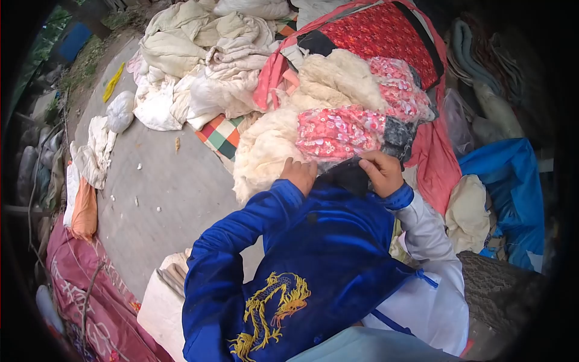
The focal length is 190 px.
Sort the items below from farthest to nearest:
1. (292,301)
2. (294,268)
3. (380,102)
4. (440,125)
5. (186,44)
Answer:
(186,44) > (440,125) > (380,102) > (294,268) > (292,301)

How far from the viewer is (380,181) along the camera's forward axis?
338mm

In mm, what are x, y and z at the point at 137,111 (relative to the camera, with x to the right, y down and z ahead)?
(-1310, -538, 1180)

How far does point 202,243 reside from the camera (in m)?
0.371

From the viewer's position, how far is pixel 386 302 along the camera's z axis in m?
0.170

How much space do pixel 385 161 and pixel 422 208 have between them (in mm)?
143

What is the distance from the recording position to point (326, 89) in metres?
0.555

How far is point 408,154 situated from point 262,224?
0.583m

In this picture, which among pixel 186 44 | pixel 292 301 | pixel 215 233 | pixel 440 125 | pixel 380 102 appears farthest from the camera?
pixel 186 44

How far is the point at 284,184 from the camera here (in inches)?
18.31

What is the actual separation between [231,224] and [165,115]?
110.4 cm

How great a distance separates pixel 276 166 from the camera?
0.536 meters

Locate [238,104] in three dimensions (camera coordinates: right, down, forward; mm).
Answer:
(-273, -391, 1005)

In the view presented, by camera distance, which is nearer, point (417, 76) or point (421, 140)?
point (417, 76)

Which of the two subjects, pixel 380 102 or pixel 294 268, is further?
pixel 380 102

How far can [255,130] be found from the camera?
2.106ft

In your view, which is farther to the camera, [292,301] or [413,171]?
[413,171]

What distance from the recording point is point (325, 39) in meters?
0.626

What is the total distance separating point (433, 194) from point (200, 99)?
1.466 m

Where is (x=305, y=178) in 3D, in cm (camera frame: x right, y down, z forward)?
(5.0, 1.7, 47.9)

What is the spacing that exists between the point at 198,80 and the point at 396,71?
3.246 ft

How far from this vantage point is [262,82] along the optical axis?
0.893 m

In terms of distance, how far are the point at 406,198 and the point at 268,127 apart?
46.9cm
